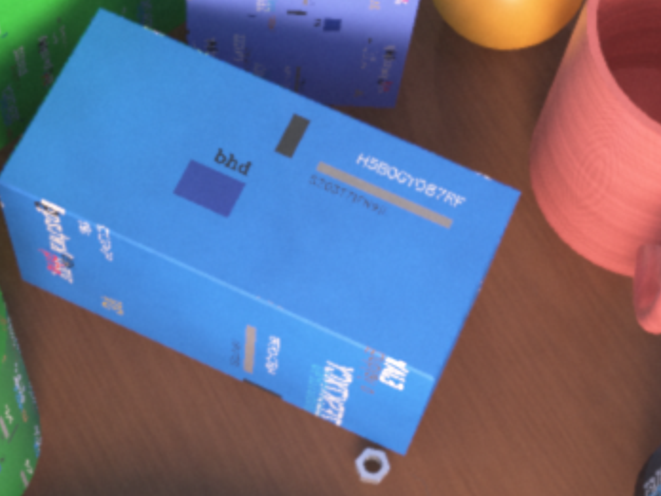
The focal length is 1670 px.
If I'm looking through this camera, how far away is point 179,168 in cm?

Approximately 48.8 cm.

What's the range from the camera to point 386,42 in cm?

Approximately 54.6 cm.

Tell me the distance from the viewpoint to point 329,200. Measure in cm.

Approximately 48.7 cm.

